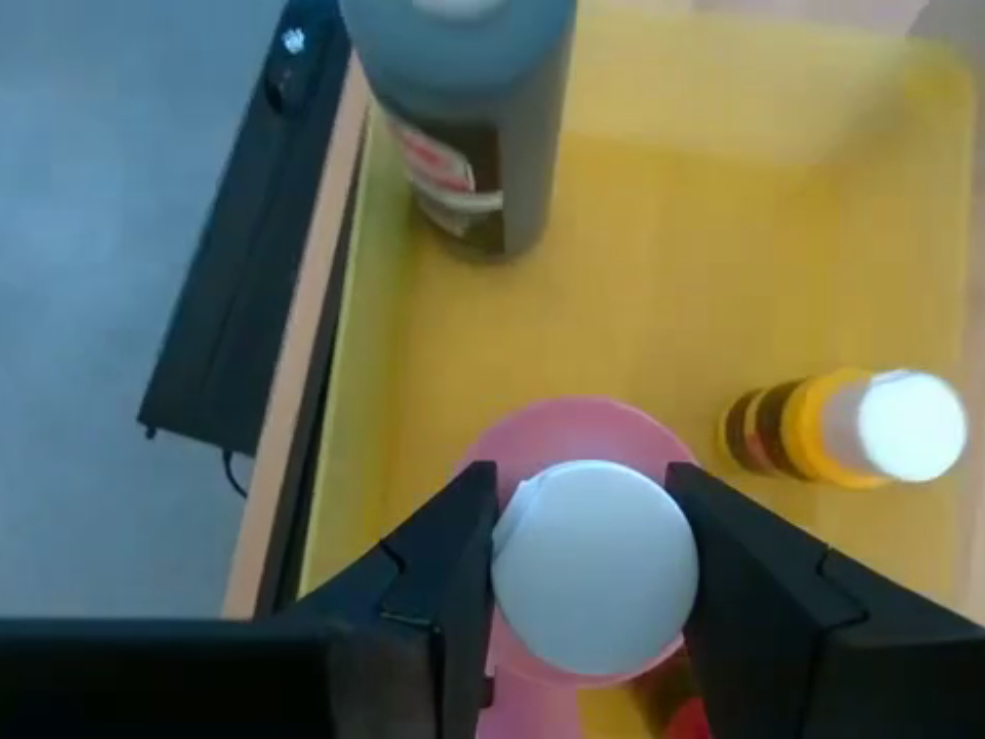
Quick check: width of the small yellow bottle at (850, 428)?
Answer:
About 3.1 cm across.
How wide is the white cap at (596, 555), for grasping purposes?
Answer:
It measures about 2.6 cm.
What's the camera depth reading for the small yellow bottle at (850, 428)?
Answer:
I'd estimate 16.1 cm.
